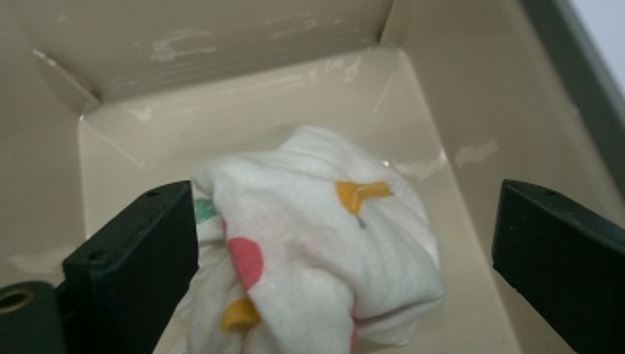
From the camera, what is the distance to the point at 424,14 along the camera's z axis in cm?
17.6

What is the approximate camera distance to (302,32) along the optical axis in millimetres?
191

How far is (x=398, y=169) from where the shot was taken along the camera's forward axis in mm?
193

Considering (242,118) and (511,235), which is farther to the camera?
(242,118)

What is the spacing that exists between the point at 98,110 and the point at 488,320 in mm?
216

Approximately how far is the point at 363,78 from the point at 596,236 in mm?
154

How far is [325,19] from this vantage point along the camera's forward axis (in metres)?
0.187

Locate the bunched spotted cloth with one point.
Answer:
(316, 242)

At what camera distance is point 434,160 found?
0.194 meters

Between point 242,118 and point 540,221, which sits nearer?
point 540,221

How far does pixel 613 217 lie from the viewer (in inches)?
4.23

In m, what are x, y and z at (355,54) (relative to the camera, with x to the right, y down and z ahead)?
(0.024, -0.068, 0.208)

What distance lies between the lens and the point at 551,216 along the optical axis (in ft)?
0.251

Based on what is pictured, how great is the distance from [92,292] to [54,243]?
0.368ft

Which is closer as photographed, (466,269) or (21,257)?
(21,257)

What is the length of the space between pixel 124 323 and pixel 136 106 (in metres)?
0.151

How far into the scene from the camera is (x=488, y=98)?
15.0 cm

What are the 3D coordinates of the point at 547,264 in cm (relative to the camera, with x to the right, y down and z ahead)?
(5.0, 1.9, 7.9)
